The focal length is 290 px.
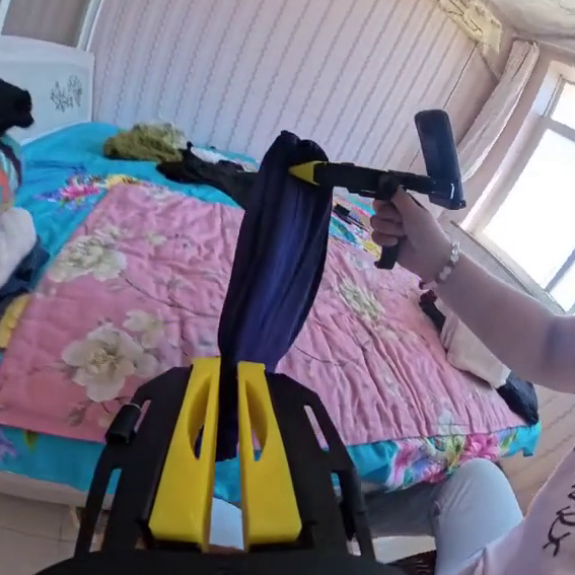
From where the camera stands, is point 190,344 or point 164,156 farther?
point 164,156

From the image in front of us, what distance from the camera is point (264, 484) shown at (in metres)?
0.061

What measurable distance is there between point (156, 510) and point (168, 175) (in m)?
1.333

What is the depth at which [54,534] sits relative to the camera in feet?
1.400

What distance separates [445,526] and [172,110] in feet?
8.704

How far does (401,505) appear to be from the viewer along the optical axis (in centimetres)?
62.7

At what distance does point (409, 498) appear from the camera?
2.046 feet

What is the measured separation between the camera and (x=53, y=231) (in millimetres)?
574

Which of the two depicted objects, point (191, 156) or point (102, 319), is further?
point (191, 156)

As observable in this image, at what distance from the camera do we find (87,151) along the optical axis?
112.8 centimetres

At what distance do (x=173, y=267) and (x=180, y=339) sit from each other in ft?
0.761

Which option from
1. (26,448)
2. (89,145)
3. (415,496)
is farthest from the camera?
(89,145)

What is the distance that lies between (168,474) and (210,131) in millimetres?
2455

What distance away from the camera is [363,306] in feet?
3.099

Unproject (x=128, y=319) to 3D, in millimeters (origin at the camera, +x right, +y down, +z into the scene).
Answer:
(-272, 46, 440)

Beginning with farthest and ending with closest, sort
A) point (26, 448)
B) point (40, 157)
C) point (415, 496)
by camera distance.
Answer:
point (40, 157), point (415, 496), point (26, 448)

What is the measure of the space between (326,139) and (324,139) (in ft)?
0.063

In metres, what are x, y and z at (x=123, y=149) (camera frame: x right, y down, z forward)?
(-0.742, -0.712, 1.179)

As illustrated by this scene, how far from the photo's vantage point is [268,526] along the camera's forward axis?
5.0 cm

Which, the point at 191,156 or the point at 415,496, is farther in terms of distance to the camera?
the point at 191,156

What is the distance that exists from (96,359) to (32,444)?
165 millimetres

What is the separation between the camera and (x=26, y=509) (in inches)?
17.10

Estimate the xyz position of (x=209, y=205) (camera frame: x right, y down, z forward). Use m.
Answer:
(-0.286, -0.322, 1.062)
